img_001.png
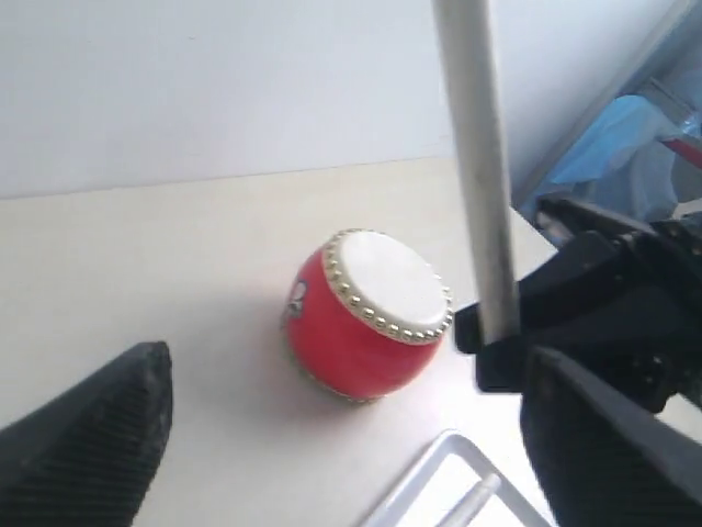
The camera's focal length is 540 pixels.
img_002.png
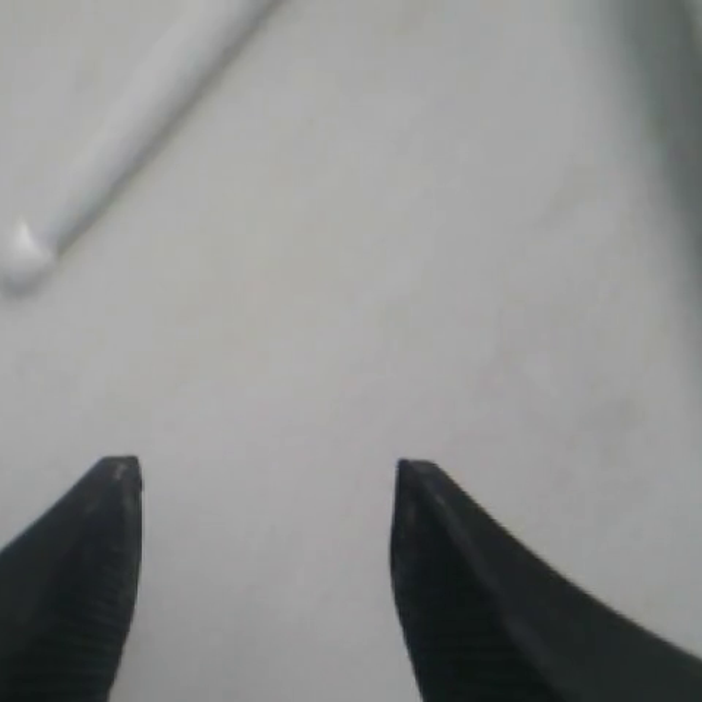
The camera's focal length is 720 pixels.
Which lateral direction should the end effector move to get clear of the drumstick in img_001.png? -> left
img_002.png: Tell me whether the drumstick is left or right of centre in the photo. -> left
